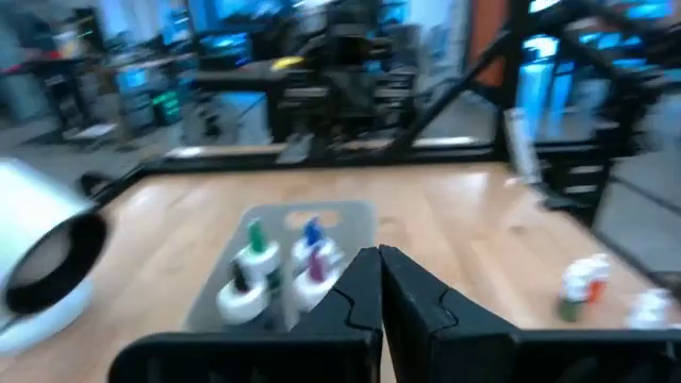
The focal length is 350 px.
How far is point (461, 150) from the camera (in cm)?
72.3
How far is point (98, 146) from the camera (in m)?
3.629
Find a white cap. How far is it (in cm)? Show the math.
Position in the image: (242, 306)
Edges: (217, 304), (268, 300)
Apparent span = √((268 − 217)² + (304 − 300)²) = 51 px
True span ≈ 3.3 cm
Depth = focal length × true span / apparent span = 350 × 3.3 / 51 = 22.6 cm
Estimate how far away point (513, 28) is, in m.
0.610
